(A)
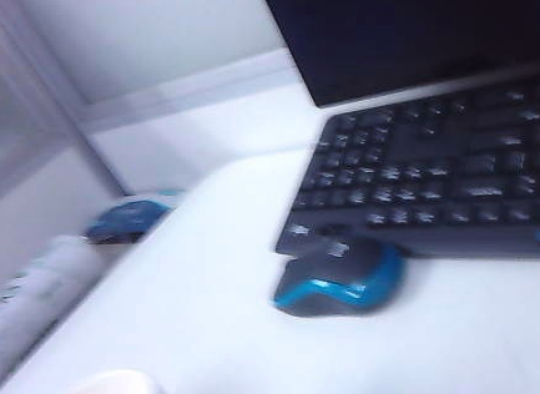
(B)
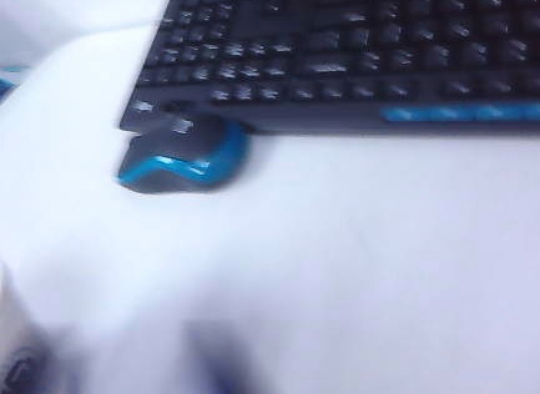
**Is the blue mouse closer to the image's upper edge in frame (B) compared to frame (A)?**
yes

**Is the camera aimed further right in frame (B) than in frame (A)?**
yes

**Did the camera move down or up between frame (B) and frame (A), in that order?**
up

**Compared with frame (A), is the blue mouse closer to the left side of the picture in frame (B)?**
yes

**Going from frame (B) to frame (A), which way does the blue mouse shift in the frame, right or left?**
right

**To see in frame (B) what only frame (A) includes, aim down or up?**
up

